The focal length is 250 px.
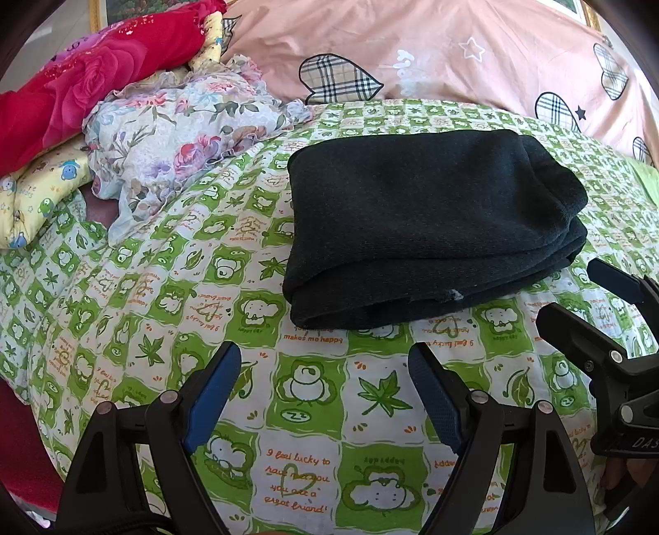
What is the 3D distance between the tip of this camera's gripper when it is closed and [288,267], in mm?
44

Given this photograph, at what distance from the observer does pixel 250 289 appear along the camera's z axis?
0.593ft

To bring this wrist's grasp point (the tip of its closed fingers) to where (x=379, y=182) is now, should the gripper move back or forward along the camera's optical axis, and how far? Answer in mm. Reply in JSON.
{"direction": "forward", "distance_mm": 26}

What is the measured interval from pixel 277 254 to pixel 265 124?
0.334 meters

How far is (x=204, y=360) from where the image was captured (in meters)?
0.140

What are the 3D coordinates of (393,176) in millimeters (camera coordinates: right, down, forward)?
(47, -67, 156)

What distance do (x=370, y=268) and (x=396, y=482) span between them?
0.328 feet

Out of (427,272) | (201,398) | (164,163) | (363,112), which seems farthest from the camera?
(363,112)

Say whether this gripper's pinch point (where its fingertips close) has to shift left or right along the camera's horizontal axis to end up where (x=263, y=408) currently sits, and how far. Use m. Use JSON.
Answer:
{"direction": "left", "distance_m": 0.031}

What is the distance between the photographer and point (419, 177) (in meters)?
0.151

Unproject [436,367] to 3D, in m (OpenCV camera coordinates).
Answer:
(0.044, 0.036, 0.089)

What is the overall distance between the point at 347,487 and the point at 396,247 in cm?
11.2

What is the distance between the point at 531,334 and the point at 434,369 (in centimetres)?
9.5

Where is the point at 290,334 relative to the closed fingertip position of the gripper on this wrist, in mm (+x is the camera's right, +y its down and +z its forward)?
(-20, 0, 18)

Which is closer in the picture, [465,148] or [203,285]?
[465,148]

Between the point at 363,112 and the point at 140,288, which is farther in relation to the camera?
the point at 363,112

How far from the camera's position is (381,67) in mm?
380

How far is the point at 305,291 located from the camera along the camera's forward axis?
12.4cm

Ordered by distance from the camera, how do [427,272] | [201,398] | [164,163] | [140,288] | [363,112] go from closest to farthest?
1. [201,398]
2. [427,272]
3. [140,288]
4. [164,163]
5. [363,112]

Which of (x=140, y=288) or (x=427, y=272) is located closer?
(x=427, y=272)

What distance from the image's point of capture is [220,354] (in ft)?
0.326

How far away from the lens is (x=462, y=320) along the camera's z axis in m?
0.138

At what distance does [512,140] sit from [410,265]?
0.521 ft

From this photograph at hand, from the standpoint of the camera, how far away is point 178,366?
5.44 inches

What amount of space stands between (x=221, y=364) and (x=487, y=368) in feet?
0.440

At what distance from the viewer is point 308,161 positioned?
0.578 feet

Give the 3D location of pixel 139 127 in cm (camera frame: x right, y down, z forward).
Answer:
(-27.0, -21.8, 24.8)
